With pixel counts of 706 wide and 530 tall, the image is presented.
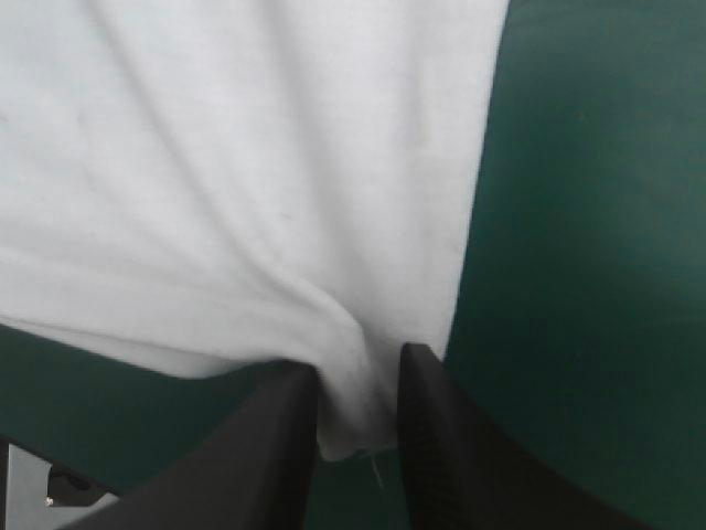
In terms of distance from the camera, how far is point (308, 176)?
4.86 inches

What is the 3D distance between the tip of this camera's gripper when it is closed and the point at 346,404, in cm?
1.0

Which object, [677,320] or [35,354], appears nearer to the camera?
[677,320]

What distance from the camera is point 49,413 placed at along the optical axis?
0.559 feet

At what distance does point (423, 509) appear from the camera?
3.62 inches

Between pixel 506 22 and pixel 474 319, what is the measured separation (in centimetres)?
6.3

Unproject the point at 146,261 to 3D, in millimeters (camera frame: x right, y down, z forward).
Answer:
(-52, 6, 139)

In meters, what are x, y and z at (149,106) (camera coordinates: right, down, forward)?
(-0.048, -0.032, 0.130)

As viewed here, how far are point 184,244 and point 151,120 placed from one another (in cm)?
3.1

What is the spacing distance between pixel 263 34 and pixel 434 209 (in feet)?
0.175

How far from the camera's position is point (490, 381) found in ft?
0.416

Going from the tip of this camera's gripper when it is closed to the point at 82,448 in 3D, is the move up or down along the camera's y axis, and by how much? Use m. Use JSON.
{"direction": "down", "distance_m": 0.033}

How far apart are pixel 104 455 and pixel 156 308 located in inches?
2.40

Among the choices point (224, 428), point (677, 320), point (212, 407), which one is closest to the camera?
point (224, 428)

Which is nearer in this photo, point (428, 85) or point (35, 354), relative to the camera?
point (428, 85)

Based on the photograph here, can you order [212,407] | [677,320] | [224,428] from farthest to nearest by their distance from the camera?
[212,407], [677,320], [224,428]

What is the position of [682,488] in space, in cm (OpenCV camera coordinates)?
(7.2, 5.4, 12.0)

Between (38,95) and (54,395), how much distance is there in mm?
89

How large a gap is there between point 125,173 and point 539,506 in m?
0.116

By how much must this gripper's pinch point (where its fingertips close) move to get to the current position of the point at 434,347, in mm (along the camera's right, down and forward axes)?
(18, -7, 4)

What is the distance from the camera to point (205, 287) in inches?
5.38

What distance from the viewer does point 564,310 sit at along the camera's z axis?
0.386ft

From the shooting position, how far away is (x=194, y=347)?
13.9 cm

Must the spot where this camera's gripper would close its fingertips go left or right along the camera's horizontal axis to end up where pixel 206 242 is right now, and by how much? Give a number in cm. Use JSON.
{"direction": "left", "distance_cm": 3.6}

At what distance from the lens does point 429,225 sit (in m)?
0.119

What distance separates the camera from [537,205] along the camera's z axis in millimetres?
114

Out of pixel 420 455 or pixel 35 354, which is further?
pixel 35 354
